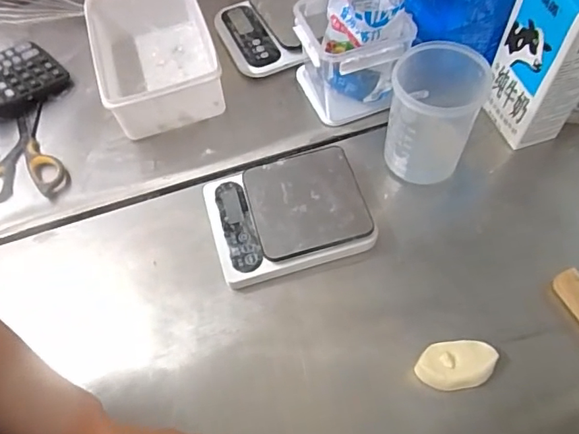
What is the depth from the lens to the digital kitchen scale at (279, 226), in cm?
58.1
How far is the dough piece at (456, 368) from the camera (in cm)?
49.3
